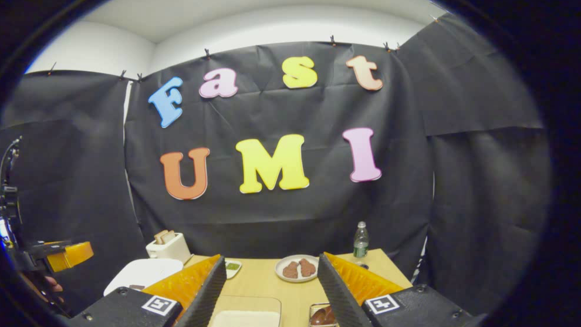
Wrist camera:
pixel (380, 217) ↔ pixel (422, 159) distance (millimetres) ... 466
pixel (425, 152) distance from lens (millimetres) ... 925
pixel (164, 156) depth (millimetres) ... 916
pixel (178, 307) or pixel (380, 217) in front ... pixel (178, 307)
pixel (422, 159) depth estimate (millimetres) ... 924
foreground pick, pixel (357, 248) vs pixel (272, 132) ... pixel (357, 248)
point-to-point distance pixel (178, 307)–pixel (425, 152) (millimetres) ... 1244
